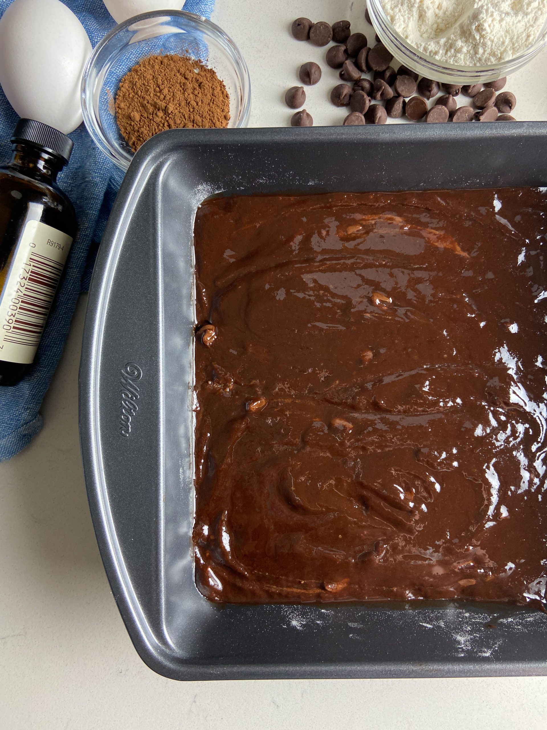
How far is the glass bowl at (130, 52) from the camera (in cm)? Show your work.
Edge pixels: (82, 112), (241, 54)
True size ≈ 8.9 cm
Apparent size = √((241 − 82)² + (112 − 54)²) = 169 px
Focal length ≈ 550 px
Distance from the camera = focal length × true size ÷ apparent size = 550 × 8.9 ÷ 169 = 29.0 cm
